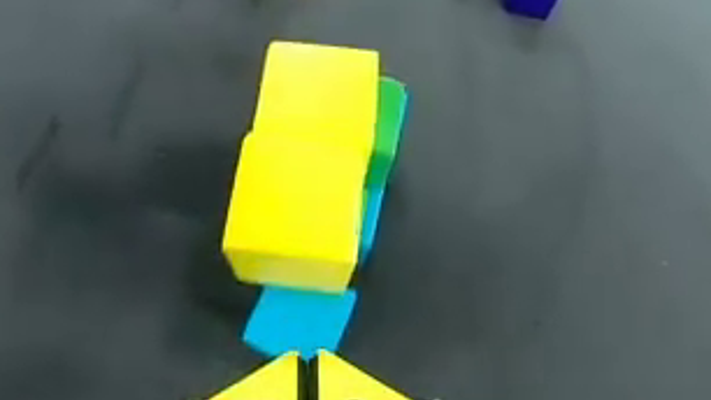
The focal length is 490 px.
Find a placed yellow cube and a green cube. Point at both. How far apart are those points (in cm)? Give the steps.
Placed yellow cube: pixel (317, 96), depth ~ 13.0 cm
Green cube: pixel (393, 119), depth ~ 16.5 cm
Gap in the image plane ~ 2.7 cm
Depth gap = 16.5 - 13.0 = 3.5 cm
Distance = sqrt(gap in the image plane**2 + depth gap**2) = sqrt(2.7**2 + 3.5**2) = 4.4 cm
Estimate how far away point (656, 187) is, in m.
0.22
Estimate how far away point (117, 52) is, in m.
0.25
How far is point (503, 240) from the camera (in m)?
0.20
